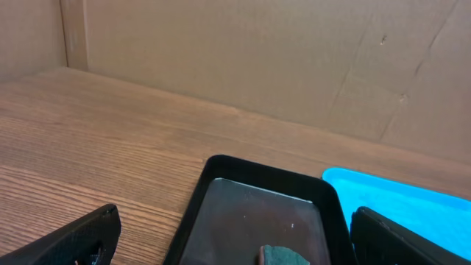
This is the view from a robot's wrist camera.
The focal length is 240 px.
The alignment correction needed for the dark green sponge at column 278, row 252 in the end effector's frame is 2 in right and 6 in down.
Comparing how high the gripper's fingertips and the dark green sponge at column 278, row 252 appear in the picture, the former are higher.
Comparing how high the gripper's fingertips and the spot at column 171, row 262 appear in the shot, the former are higher.
